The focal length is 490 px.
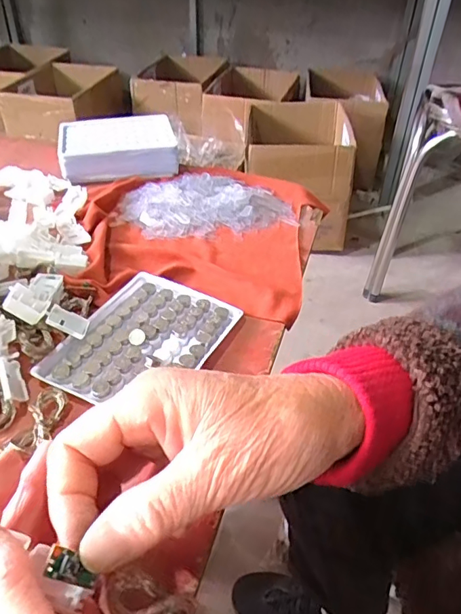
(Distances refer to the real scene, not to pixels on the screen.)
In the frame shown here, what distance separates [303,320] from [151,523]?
1.016m

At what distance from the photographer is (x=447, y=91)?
1.036 meters

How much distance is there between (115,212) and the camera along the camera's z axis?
0.511 meters

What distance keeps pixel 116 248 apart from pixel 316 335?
783 mm

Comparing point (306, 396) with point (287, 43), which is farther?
point (287, 43)

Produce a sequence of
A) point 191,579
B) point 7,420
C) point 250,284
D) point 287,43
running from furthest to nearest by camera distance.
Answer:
point 287,43, point 250,284, point 7,420, point 191,579

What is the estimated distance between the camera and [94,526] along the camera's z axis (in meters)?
0.175

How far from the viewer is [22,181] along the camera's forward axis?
21.60 inches

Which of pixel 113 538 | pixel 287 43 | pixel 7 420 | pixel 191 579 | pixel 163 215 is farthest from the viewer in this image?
pixel 287 43

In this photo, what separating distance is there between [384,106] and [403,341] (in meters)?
1.576

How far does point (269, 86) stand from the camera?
1.886m

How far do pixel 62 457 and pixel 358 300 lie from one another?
3.734ft

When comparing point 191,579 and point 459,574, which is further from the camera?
point 459,574

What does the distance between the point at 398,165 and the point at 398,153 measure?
1.46 inches

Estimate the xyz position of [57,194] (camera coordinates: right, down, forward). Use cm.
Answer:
(-18.4, -12.1, 52.5)

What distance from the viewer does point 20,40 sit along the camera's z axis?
2.373 meters

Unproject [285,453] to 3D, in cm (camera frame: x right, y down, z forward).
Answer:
(2.1, 5.7, 19.0)

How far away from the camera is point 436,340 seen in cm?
24.8

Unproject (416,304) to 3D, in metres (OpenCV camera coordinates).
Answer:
(0.486, -0.006, 1.284)

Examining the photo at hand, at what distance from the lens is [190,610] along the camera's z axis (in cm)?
20.6

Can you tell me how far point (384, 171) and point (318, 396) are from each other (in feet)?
5.301

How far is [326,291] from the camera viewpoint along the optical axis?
1.258 meters

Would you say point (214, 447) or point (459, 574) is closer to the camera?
point (214, 447)
